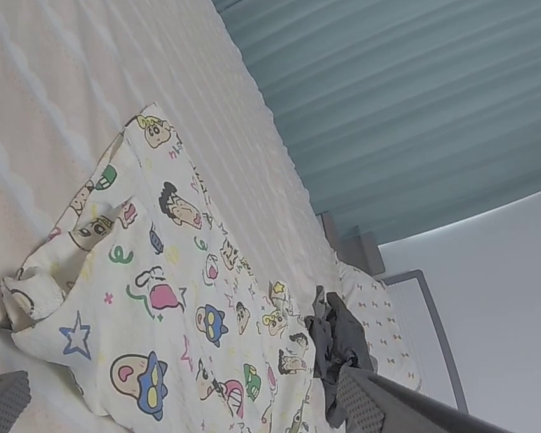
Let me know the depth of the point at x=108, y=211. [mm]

Maybe 231 mm.

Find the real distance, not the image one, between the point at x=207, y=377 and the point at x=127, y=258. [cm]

Looks like 13.4 cm.

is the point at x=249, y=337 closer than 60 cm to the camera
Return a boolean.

True

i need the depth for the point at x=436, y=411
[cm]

Close to 6.6 cm.

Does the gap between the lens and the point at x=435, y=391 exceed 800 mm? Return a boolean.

True

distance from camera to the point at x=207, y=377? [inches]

10.4 in from the camera.

